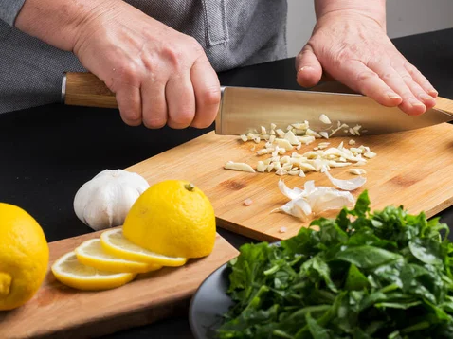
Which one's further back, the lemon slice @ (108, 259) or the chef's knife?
chef's knife
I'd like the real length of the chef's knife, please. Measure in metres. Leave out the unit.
0.330
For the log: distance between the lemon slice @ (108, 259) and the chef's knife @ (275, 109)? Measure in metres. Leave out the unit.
0.295
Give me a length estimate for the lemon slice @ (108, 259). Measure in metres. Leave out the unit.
0.056
